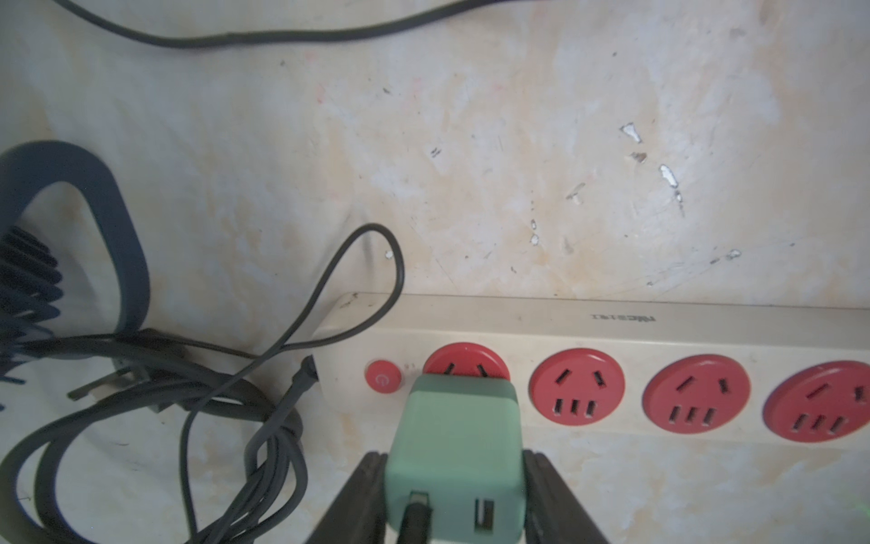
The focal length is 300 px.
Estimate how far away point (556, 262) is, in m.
0.127
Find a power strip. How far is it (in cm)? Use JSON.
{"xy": [777, 341], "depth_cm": 11.2}
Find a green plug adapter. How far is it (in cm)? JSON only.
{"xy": [454, 459], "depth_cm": 8.2}
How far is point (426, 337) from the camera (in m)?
0.118
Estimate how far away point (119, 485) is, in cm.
22.4
